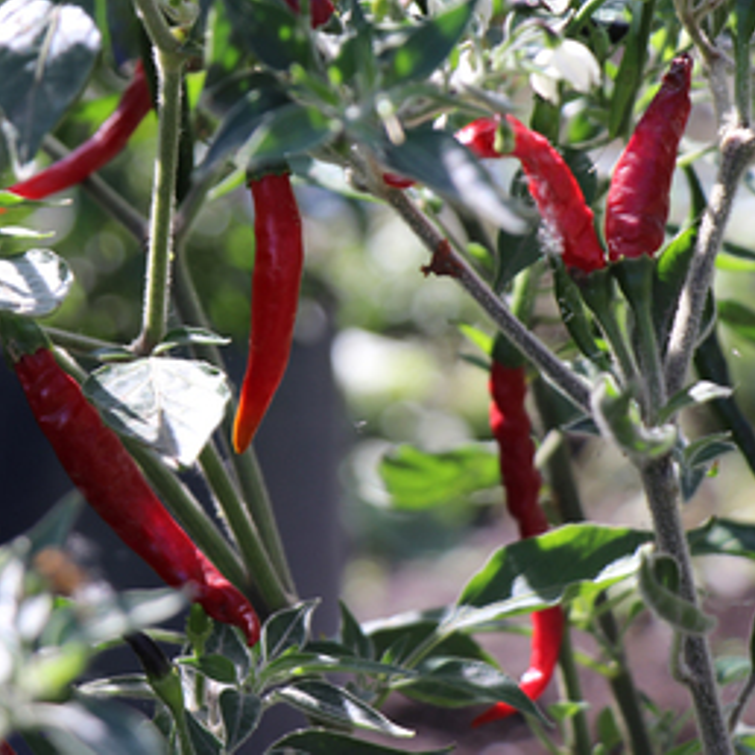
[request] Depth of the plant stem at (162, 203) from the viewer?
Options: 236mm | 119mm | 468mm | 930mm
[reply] 468mm
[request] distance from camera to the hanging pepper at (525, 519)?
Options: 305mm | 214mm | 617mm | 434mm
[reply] 617mm
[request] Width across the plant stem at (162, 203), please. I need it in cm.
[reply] 0.5cm
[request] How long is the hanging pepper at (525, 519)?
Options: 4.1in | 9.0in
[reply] 4.1in
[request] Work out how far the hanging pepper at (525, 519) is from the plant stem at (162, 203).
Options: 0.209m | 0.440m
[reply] 0.209m
